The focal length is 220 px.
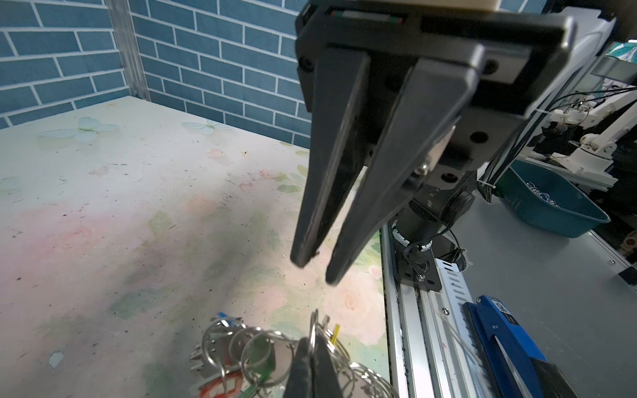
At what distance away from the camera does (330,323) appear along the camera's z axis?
0.873 feet

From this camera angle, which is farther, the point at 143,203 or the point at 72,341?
the point at 143,203

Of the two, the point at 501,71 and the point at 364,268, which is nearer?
the point at 501,71

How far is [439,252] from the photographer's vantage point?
0.40 meters

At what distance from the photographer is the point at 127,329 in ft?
0.72

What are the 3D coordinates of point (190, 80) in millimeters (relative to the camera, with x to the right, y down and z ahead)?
(-334, -359, 625)

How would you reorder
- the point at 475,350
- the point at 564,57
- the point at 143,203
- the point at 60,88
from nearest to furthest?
1. the point at 564,57
2. the point at 475,350
3. the point at 143,203
4. the point at 60,88

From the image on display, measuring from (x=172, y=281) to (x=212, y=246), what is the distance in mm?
64

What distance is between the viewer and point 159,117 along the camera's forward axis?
560 mm

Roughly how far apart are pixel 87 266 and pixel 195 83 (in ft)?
1.81

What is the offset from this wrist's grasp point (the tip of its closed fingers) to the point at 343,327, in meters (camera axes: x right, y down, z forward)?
(0.041, 0.071, 0.172)

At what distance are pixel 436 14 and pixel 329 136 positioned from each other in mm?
50

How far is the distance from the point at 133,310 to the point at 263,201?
0.23 metres

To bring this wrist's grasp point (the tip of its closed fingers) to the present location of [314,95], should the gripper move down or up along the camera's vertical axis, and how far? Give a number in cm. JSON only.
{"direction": "up", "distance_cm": 9.4}

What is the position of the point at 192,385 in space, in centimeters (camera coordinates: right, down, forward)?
(-10.4, 13.9, 19.8)

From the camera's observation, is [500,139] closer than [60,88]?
Yes

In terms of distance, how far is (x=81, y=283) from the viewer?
24.2cm

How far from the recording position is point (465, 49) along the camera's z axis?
2.65 inches

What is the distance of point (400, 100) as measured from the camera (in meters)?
0.07

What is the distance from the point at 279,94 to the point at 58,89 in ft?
1.56

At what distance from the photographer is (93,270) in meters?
0.25

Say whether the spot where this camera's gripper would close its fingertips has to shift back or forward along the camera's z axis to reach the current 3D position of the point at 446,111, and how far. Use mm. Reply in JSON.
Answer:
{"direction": "back", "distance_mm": 24}

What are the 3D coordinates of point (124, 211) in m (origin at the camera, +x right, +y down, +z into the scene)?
(-0.268, -0.009, 0.324)

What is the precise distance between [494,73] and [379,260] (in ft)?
1.00

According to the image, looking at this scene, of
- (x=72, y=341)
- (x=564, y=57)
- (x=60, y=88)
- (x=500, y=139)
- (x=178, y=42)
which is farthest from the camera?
(x=178, y=42)

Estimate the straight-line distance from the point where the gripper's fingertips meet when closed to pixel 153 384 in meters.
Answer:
0.19

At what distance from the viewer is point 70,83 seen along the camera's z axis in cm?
50.4
